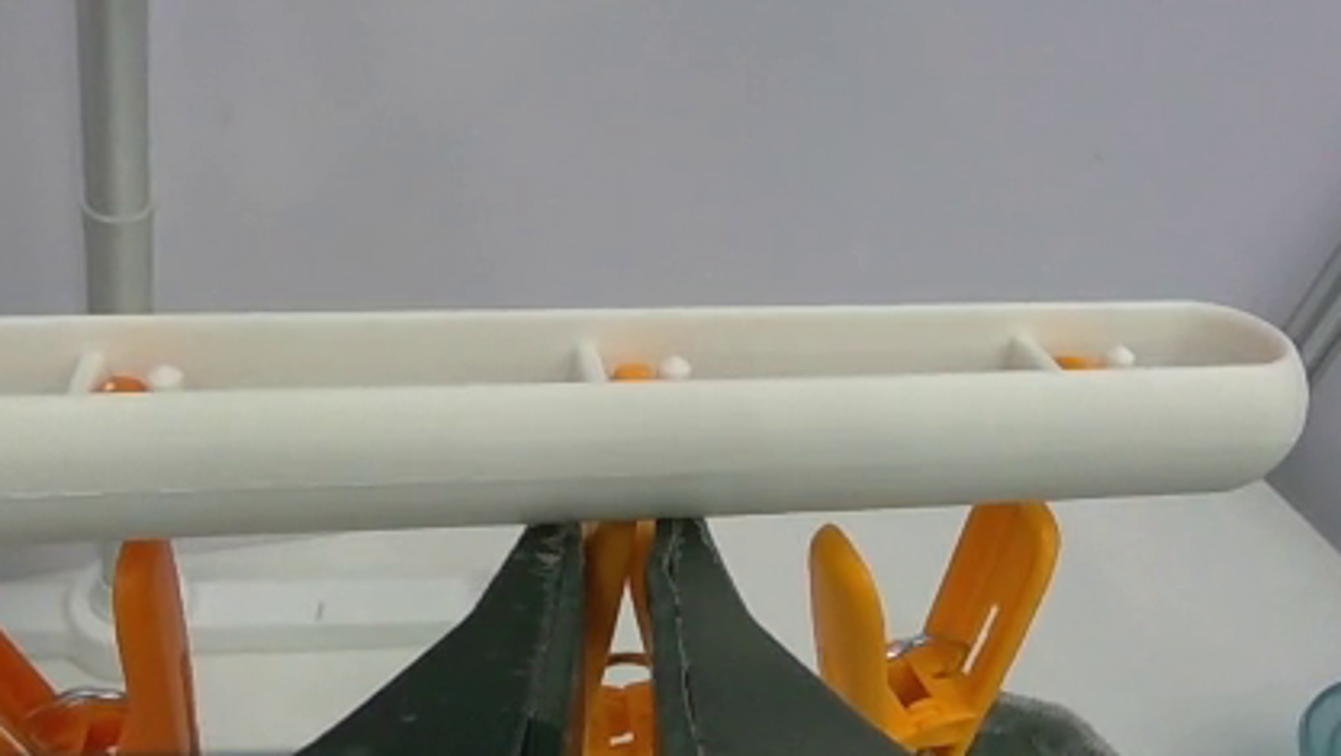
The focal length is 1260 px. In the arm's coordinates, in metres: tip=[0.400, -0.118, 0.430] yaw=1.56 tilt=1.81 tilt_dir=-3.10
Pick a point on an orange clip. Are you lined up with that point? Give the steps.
Orange clip: at (930, 696)
Where the gripper would land if lowered vertically: (616, 546)
Offset right in the image ≈ 0.046 m
Offset up in the image ≈ 0.002 m
Image right, in the arm's axes = (cos(yaw), sin(yaw)) = (cos(1.56), sin(1.56)) = (0.011, 1.000)
Image up, in the arm's axes = (-sin(yaw), cos(yaw)) = (-1.000, 0.011)
Move = offset right × image right + offset up × image up = 0.046 × (0.011, 1.000) + 0.002 × (-1.000, 0.011) = (-0.001, 0.046) m
New position = tip + move = (0.400, -0.118) + (-0.001, 0.046) = (0.399, -0.072) m
Length of the move = √((-0.001)² + 0.046²) = 0.046 m
Lined up (within 0.02 m)? 0.046 ≥ 0.02, so no
